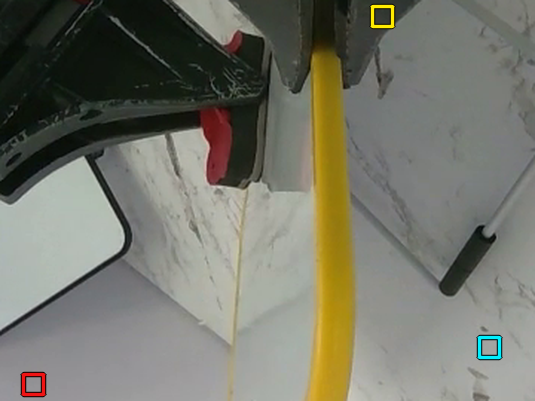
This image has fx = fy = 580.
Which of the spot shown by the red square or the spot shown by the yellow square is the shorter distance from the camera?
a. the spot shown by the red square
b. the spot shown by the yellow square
b
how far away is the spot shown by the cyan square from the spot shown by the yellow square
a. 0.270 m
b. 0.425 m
a
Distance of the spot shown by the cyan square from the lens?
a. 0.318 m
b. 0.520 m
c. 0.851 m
a
